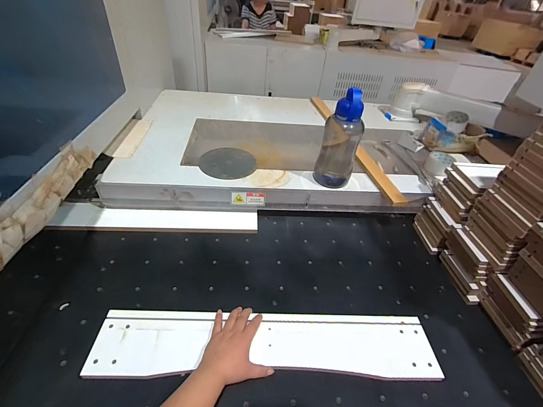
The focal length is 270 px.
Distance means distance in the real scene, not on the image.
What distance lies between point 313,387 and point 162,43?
139.6cm

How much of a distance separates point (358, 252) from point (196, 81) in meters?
1.891

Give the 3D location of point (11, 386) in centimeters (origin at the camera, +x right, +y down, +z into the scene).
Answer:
(-45.1, 31.8, 46.7)

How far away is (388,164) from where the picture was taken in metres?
0.913

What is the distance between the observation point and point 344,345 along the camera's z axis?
0.543m

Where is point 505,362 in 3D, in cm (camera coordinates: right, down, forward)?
(48.6, 33.0, 55.9)

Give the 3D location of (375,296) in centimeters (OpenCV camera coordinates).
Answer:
(25.0, 22.6, 65.1)

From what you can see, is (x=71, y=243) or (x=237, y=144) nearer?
(x=71, y=243)

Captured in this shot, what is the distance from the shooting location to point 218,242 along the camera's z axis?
736mm

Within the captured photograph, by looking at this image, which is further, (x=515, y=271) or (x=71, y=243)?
(x=71, y=243)

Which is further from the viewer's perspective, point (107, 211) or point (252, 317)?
point (107, 211)

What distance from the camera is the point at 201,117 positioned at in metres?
1.053

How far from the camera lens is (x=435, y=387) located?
1.669ft

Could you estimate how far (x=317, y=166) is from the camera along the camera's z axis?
796 mm

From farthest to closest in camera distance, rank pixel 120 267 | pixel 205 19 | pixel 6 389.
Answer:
pixel 205 19 > pixel 120 267 > pixel 6 389

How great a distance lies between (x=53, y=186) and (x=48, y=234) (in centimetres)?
21.9

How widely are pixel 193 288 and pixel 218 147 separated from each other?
47.7 centimetres

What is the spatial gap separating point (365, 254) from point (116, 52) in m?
0.943

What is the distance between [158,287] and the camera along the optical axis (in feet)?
2.051

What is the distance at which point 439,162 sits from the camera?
91.1cm

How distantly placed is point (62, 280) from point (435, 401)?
81.3cm

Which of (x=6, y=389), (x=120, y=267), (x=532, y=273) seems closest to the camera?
(x=6, y=389)

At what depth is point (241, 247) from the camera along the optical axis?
72.8cm
